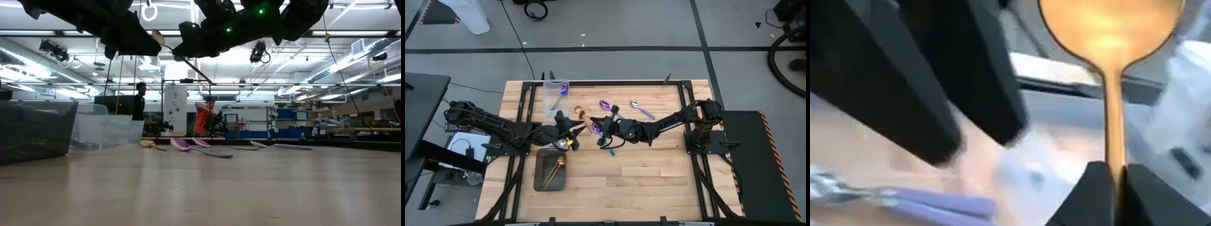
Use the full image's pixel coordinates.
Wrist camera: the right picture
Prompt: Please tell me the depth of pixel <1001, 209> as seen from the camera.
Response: about 398 millimeters

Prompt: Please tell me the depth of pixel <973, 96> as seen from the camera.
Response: about 141 millimeters

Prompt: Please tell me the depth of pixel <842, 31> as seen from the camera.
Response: about 113 millimeters

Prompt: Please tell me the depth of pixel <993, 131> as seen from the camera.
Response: about 139 millimeters

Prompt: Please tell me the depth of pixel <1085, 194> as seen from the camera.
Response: about 84 millimeters

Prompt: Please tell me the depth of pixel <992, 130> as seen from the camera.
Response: about 139 millimeters

